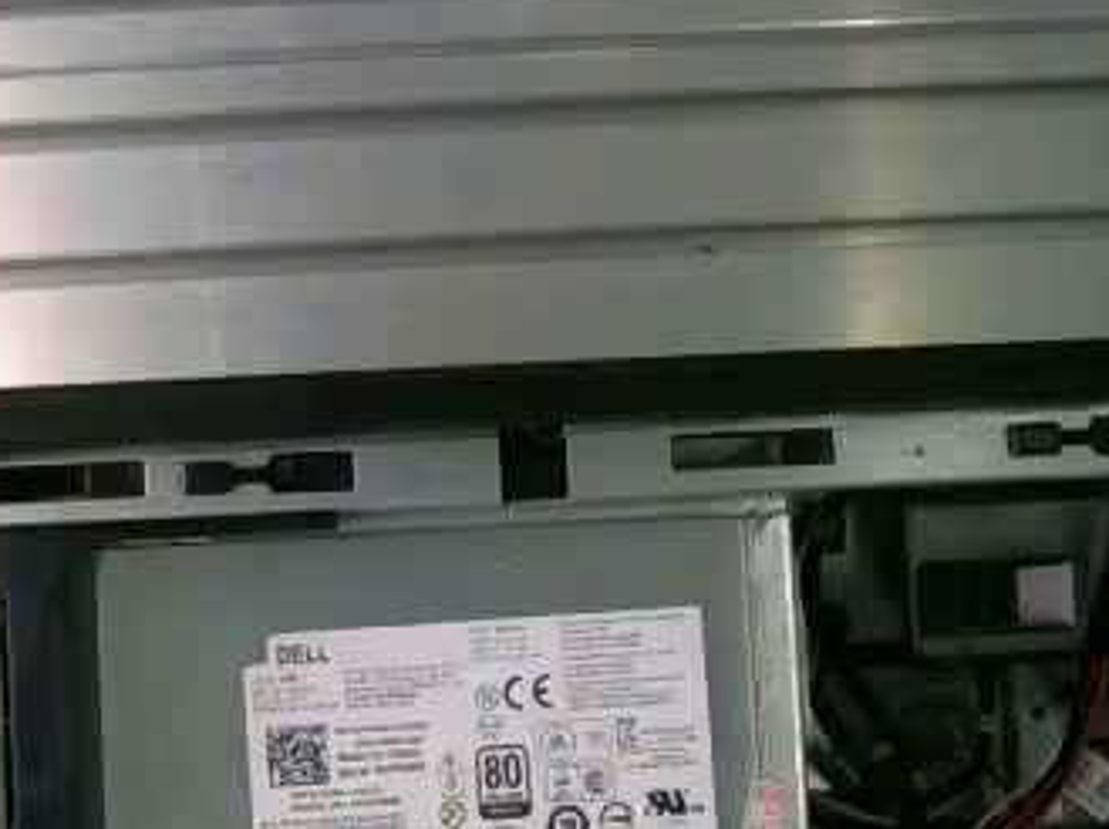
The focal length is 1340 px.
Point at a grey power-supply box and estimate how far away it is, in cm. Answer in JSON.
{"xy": [436, 756], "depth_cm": 22.2}
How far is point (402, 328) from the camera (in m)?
0.385
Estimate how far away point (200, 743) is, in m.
0.221
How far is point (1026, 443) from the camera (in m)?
0.217
